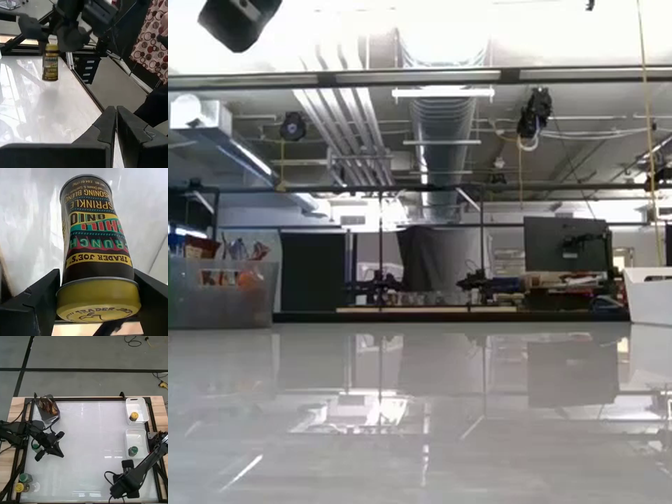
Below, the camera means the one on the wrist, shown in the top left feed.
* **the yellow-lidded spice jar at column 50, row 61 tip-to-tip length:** 4 in
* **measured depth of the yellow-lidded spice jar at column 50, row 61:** 17 in
